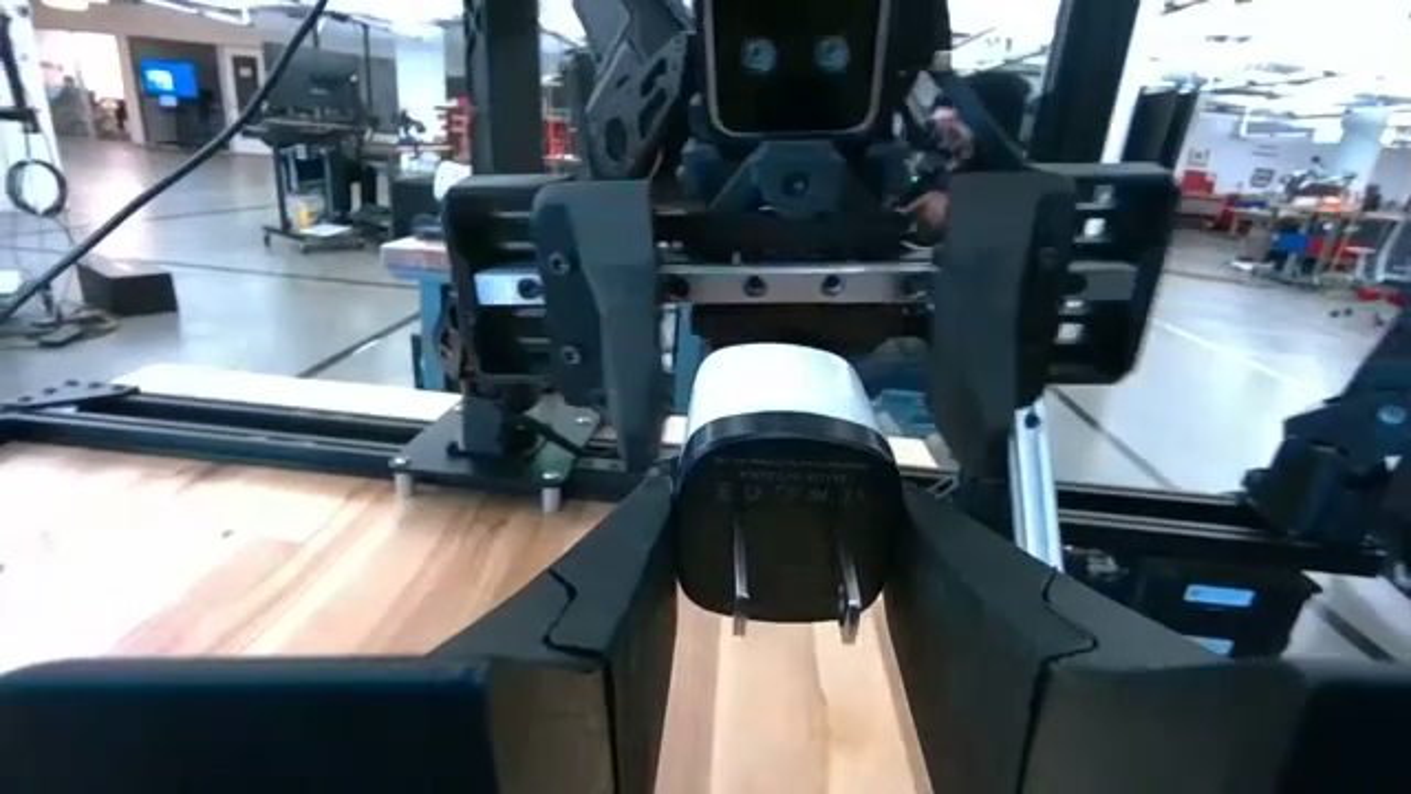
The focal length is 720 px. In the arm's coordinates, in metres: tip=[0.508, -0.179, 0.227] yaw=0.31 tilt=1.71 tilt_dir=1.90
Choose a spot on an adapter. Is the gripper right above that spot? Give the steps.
Adapter: at (785, 497)
Spot straight below the gripper: (775, 527)
Gap right in the image ≈ -0.001 m
Gap up in the image ≈ -0.014 m, ignoring height (the point only appears above the landing spot because of the viewpoint)
Image right, in the arm's axes = (cos(yaw), sin(yaw)) = (cos(0.31), sin(0.31)) = (0.952, 0.305)
Image up, in the arm's axes = (-sin(yaw), cos(yaw)) = (-0.305, 0.952)
Move = gap right × image right + gap up × image up = -0.001 × (0.952, 0.305) + (-0.014) × (-0.305, 0.952) = (0.003, -0.014) m
Target = tip + move = (0.508, -0.179) + (0.003, -0.014) = (0.511, -0.193) m
Length of the move = √(0.003² + (-0.014)²) = 0.014 m
Lined up (within 0.02 m)? 0.014 < 0.02, so yes
